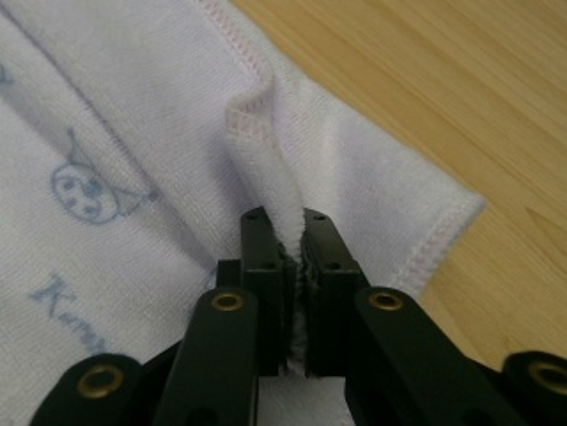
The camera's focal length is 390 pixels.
**Question:** please estimate depth for point (176, 178)
(in millimetres)
**Answer:** 97 millimetres

**Question:** please estimate depth for point (507, 167)
(in millimetres)
**Answer:** 169 millimetres

**Question:** please estimate depth for point (162, 295)
(in millimetres)
**Answer:** 88 millimetres

**Question:** please estimate depth for point (286, 402)
(in millimetres)
**Answer:** 89 millimetres

**Question:** please estimate depth for point (346, 313)
(in millimetres)
**Answer:** 76 millimetres

**Question:** please estimate depth for point (270, 265)
(in millimetres)
**Answer:** 77 millimetres

**Question:** distance from point (286, 402) to point (270, 265)? (in millimetres)
**Answer:** 35 millimetres

